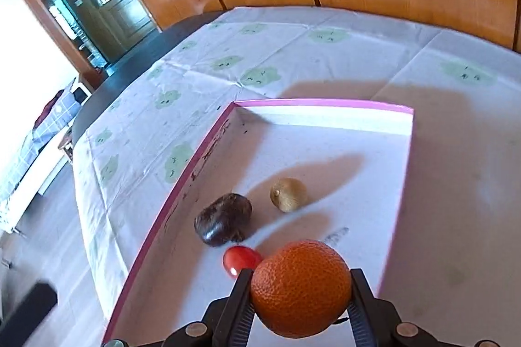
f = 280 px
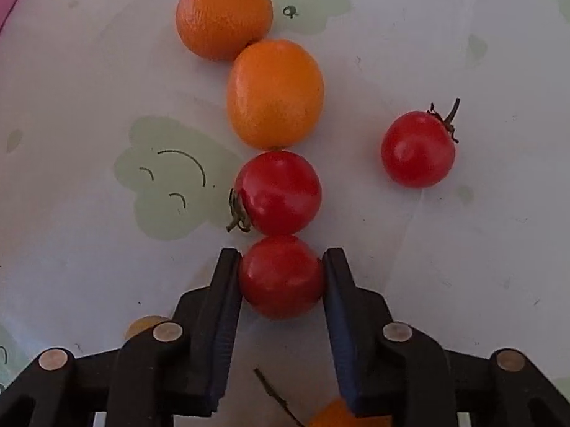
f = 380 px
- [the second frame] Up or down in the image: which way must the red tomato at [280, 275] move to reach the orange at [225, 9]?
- up
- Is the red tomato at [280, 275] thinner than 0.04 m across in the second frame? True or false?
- true
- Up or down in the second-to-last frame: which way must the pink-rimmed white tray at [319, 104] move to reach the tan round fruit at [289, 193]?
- down
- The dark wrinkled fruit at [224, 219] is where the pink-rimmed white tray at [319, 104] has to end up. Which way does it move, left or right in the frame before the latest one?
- left
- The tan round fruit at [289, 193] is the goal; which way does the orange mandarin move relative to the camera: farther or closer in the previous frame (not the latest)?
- farther
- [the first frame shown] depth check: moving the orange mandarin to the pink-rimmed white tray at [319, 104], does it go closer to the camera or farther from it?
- farther
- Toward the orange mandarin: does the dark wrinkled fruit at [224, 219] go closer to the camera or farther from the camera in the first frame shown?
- closer
